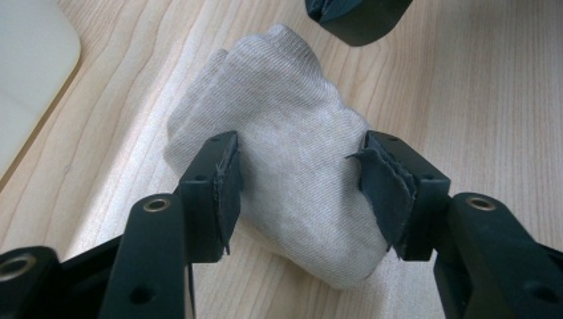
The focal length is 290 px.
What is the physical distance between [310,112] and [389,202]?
0.038 meters

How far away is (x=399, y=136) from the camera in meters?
0.134

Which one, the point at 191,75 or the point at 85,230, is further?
the point at 191,75

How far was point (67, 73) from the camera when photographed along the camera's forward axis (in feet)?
0.470

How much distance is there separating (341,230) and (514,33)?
0.155 m

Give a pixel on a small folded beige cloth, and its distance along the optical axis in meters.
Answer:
(292, 133), 0.096 meters

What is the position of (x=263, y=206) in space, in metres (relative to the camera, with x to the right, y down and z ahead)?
(-0.006, 0.015, 0.094)

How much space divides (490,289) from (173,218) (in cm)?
6.4

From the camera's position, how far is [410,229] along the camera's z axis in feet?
0.241

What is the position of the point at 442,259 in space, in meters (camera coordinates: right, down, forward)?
(0.040, 0.025, 0.072)

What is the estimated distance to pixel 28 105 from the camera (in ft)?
0.418

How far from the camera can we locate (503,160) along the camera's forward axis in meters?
0.128

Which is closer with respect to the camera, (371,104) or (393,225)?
(393,225)

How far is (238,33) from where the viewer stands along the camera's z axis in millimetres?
158

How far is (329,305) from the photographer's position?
0.108 meters

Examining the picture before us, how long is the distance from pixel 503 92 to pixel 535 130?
23 mm

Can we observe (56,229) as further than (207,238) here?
Yes

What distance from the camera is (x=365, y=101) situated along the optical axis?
5.54 inches
